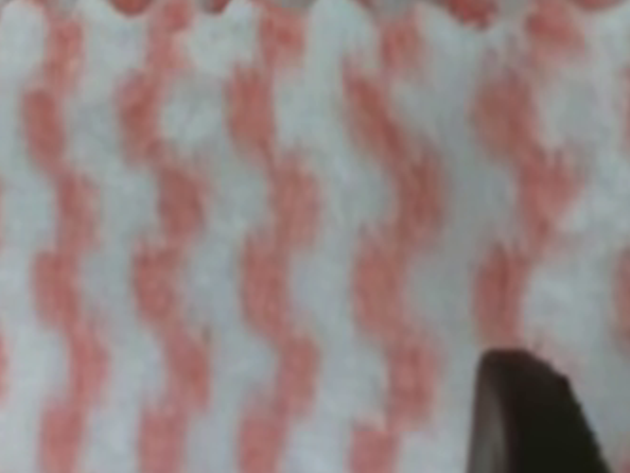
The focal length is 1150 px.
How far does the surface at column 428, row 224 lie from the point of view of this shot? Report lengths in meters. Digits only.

0.137

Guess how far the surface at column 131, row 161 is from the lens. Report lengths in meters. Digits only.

0.148

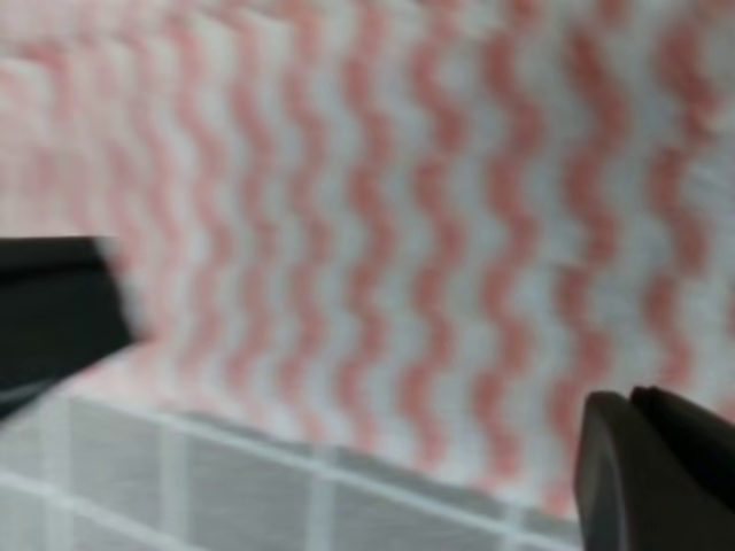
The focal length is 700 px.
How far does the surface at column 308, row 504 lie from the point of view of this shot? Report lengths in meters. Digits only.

0.177

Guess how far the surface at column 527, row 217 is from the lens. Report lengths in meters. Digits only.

0.140

